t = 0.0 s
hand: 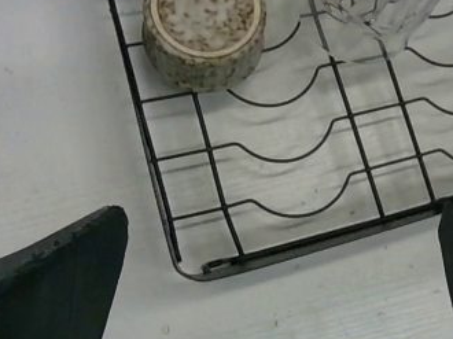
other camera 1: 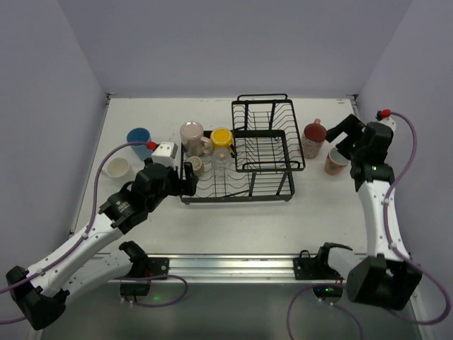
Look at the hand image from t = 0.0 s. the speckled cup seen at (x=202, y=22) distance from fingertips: 17.3 centimetres
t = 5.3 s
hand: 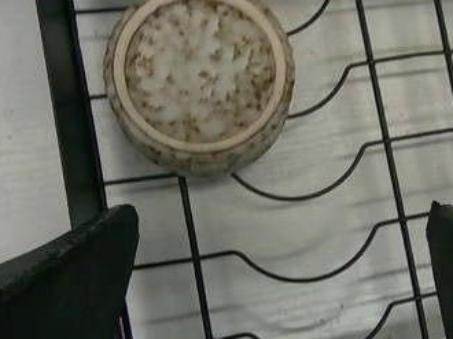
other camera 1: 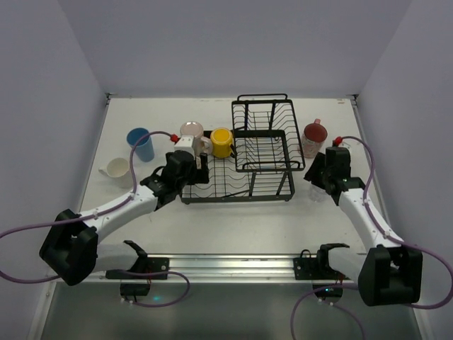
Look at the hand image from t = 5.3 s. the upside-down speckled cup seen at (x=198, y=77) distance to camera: 18.4 centimetres
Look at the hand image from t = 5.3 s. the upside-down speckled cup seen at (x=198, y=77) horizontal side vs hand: Left
